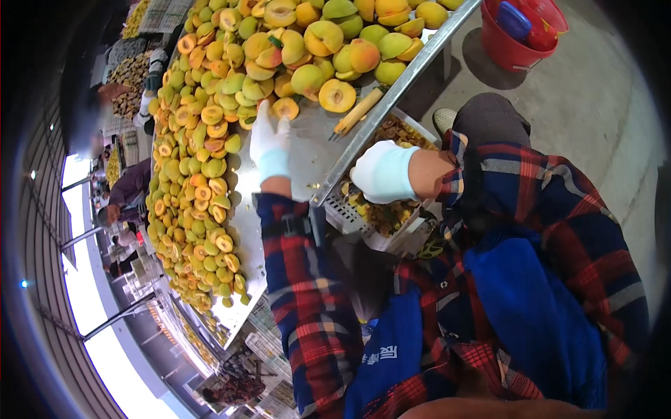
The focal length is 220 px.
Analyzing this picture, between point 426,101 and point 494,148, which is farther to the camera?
point 426,101

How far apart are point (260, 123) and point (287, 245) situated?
0.226 meters

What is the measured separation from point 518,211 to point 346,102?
1.068 feet

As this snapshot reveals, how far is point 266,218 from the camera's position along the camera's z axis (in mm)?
337

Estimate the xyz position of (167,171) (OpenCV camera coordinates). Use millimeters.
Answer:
(-672, -167, 589)

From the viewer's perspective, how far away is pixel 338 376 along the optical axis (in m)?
0.194

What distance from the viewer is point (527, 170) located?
15.9 cm

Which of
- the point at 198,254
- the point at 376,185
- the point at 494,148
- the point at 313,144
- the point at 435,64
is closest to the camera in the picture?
the point at 494,148

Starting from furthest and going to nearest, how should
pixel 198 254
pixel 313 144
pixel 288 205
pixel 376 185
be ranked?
1. pixel 198 254
2. pixel 313 144
3. pixel 288 205
4. pixel 376 185

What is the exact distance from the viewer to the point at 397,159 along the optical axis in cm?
25.2

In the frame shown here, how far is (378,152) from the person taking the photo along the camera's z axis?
28.4 cm

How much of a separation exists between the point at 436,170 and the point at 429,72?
60.7cm

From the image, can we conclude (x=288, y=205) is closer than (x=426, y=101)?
Yes

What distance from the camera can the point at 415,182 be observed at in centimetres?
23.5

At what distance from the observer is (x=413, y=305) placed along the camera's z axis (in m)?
0.246

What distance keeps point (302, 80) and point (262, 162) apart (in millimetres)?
163

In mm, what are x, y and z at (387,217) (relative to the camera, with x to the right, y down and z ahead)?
(129, 7, 650)

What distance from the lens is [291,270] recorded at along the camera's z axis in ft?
0.990

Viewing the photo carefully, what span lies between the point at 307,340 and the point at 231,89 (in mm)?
484

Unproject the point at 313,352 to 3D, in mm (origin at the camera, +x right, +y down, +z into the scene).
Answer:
(-38, 168, 221)

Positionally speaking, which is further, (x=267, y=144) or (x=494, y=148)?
(x=267, y=144)

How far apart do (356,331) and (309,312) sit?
0.276ft

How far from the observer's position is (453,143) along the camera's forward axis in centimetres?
19.2
